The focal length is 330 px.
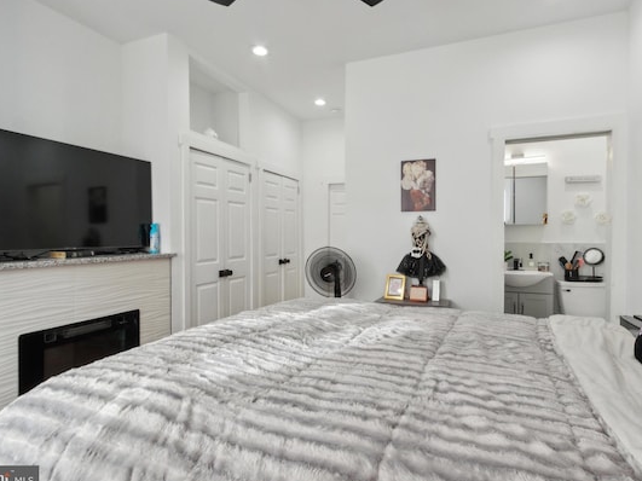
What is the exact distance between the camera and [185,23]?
8.59 feet

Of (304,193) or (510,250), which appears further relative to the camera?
(304,193)

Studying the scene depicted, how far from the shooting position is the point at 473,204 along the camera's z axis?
2689mm

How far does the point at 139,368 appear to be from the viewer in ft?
3.16

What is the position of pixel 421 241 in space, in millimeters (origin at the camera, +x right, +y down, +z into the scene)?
(865, 5, 2802)

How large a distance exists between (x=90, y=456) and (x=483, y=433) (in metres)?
0.78

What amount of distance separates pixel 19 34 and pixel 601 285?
5242 millimetres

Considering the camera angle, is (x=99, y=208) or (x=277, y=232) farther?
(x=277, y=232)

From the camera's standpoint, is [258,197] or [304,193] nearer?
[258,197]

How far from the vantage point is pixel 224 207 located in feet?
11.1

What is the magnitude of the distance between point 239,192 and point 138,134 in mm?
1029

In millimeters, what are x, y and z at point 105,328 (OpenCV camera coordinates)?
(-1485, 609, 2450)

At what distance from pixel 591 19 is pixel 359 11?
1713 mm

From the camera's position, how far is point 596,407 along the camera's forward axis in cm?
70

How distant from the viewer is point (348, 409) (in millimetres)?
737

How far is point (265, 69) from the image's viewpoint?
327 cm

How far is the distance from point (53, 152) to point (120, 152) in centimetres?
77

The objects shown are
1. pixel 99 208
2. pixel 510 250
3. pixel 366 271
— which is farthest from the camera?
pixel 510 250

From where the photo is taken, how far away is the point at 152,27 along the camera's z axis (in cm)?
269

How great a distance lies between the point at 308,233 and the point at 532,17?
3.33 metres

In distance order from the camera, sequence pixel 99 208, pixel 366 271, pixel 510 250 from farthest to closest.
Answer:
pixel 510 250 > pixel 366 271 > pixel 99 208

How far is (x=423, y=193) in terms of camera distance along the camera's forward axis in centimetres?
286

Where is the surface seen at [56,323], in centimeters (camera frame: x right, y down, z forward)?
(-161, 51, 218)
